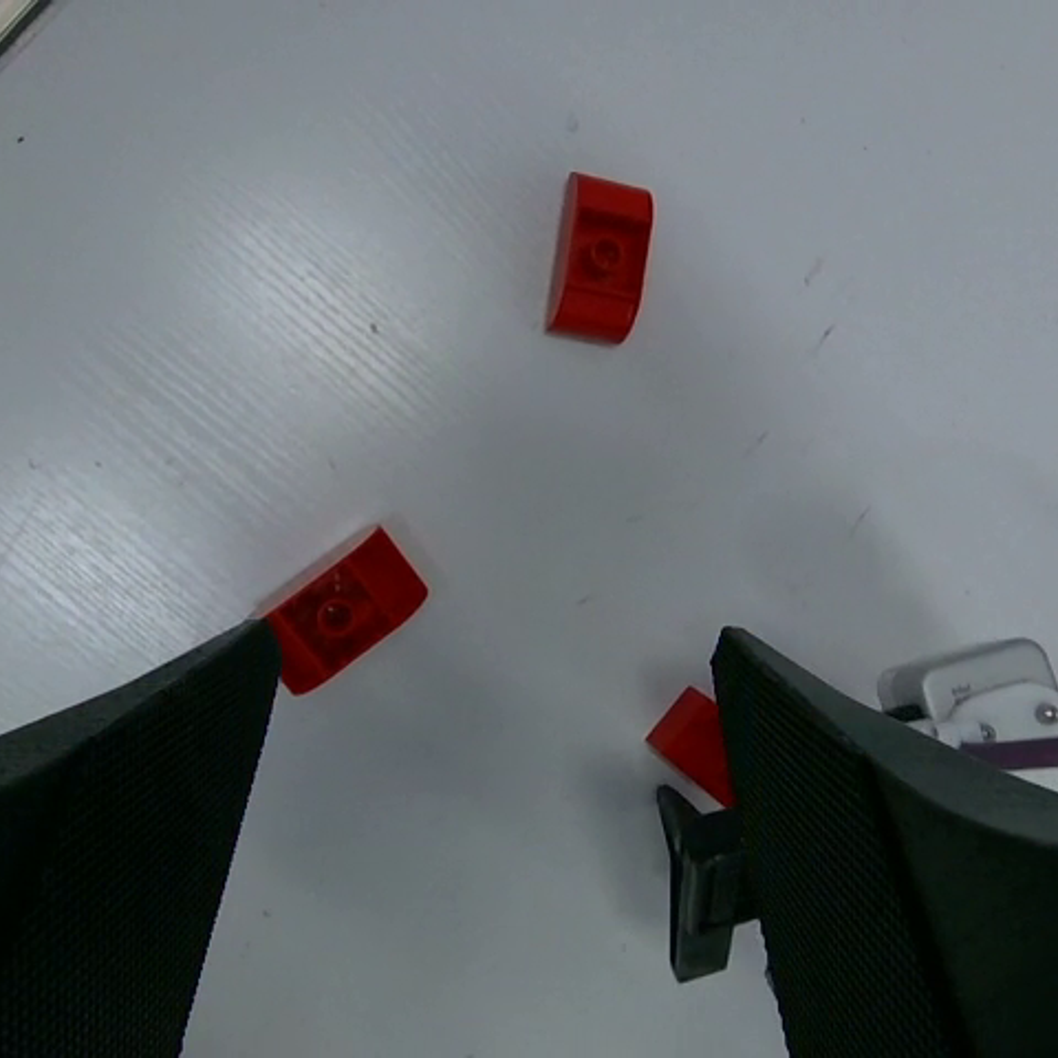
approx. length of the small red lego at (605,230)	6 cm
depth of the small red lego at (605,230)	33 cm
